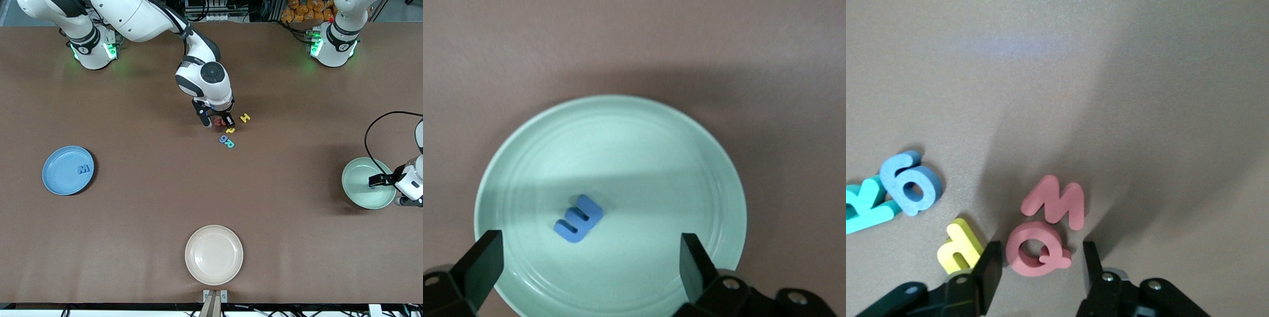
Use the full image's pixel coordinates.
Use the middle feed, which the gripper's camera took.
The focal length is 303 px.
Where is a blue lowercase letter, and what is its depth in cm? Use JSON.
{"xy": [579, 219], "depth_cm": 23.5}
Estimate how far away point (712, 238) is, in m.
0.238
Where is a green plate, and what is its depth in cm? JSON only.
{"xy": [516, 169], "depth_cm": 22.5}
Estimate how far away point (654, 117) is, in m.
0.216
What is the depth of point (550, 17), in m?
0.217
